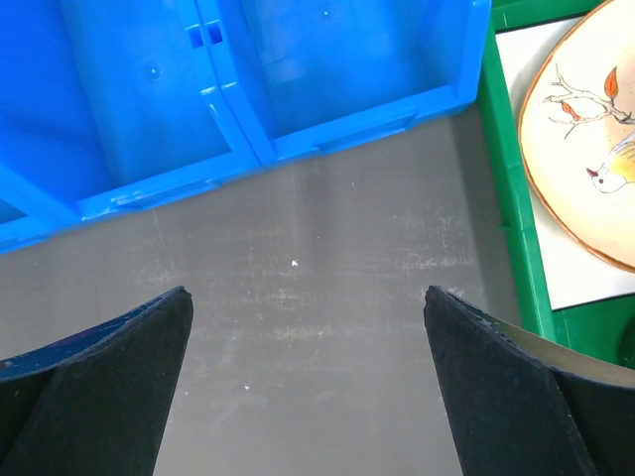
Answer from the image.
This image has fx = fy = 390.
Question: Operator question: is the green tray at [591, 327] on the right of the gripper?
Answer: yep

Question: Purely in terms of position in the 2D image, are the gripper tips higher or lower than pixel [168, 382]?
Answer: higher

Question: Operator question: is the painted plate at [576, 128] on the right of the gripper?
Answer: yep

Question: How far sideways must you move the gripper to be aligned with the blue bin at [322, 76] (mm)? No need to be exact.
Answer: 9 mm to the right

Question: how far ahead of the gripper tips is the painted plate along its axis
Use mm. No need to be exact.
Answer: 163 mm

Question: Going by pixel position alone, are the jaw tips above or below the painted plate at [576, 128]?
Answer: below

